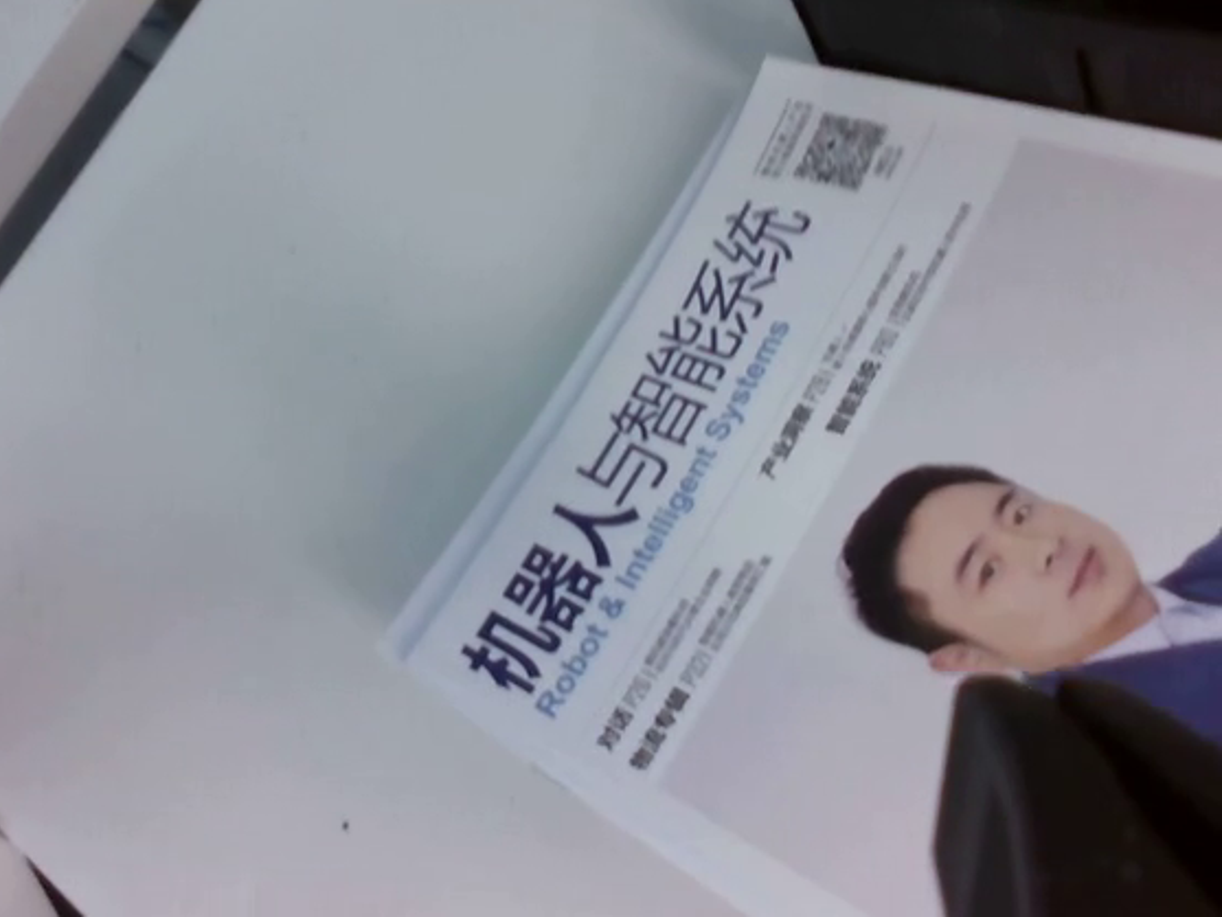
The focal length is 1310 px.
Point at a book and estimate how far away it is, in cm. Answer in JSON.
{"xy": [878, 444], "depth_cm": 35.3}
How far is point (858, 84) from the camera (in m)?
0.402
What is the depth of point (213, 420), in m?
0.537
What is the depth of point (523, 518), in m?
0.391
